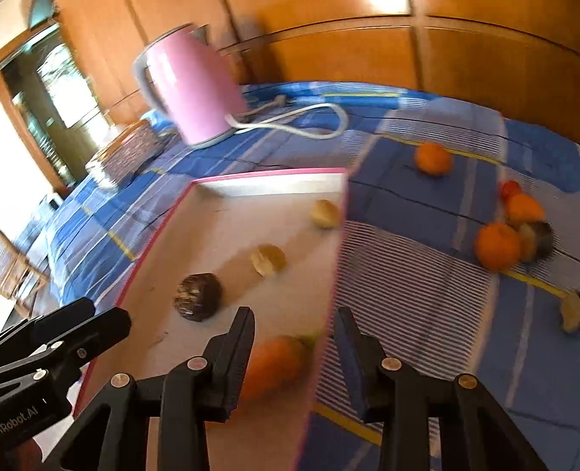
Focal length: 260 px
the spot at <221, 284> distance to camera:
22.2 centimeters.
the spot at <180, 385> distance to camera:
6.3 centimeters.
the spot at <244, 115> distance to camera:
45.3 centimeters.
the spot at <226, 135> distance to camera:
45.2 centimeters.
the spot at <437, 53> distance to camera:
29.7 centimeters.
